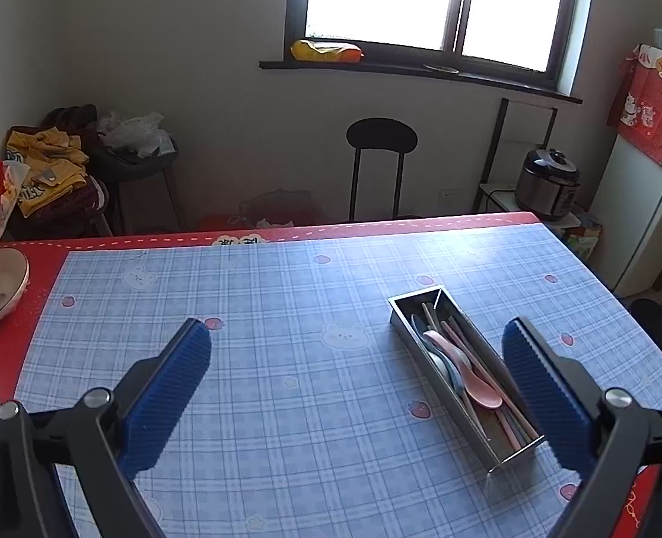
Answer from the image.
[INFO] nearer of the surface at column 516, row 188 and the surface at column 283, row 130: surface at column 283, row 130
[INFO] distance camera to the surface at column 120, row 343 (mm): 466
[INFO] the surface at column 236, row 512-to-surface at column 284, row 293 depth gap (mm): 261
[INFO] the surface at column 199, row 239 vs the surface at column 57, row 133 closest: surface at column 199, row 239
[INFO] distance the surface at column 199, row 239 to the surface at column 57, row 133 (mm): 647
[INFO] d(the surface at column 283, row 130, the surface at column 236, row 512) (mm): 1236
